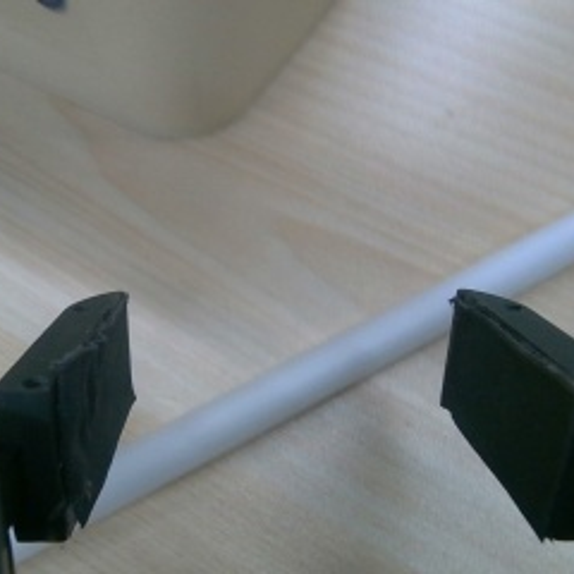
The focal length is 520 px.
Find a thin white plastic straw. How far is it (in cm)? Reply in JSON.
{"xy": [357, 352], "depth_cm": 13.4}
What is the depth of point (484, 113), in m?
0.169
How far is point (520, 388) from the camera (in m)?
0.076
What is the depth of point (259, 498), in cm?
12.1
